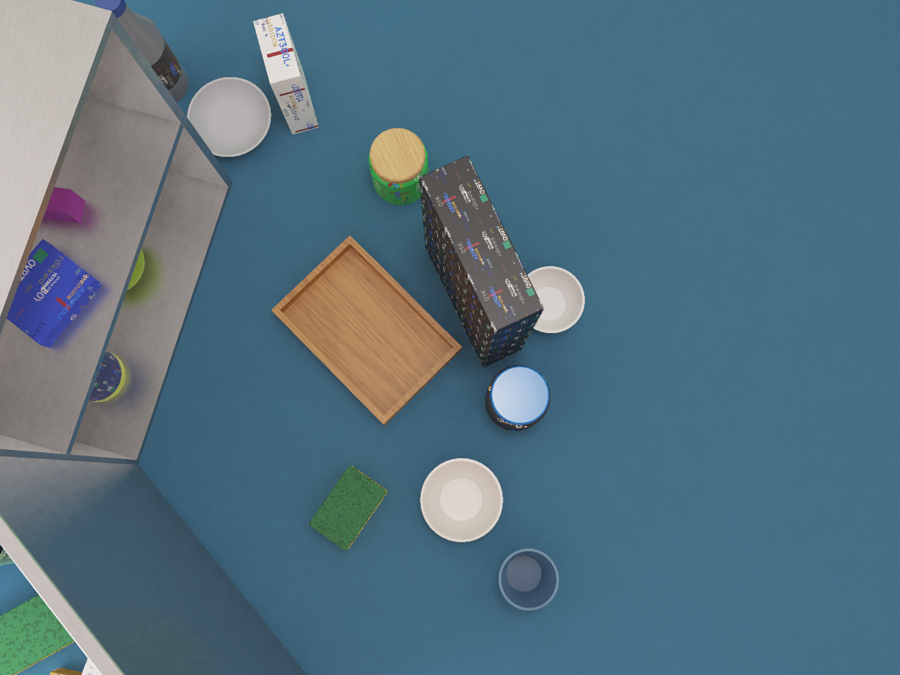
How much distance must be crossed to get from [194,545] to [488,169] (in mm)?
617

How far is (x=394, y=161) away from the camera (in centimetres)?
118.6

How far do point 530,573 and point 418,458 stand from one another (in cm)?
20.2

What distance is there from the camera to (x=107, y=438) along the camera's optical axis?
48.12 inches

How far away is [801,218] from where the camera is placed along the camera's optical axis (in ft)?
4.201

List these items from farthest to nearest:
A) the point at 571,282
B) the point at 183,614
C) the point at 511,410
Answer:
the point at 571,282 > the point at 511,410 > the point at 183,614

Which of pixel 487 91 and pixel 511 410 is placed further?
pixel 487 91

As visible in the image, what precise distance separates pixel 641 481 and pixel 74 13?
839 millimetres

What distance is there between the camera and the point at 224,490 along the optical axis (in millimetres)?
1224

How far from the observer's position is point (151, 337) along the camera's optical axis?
124.2cm

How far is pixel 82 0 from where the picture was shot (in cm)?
132.5

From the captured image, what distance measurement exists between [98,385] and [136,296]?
14.6 centimetres

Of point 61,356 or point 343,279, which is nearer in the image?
point 61,356

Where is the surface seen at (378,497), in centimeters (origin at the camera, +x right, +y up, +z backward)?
(-9.0, -20.0, -119.4)

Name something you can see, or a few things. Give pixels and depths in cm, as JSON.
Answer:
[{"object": "sponge", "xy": [348, 508], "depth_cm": 119.2}]

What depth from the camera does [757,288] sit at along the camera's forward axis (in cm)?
126.6

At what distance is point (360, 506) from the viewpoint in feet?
3.913

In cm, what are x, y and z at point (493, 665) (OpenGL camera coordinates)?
(5.5, -41.0, -119.2)
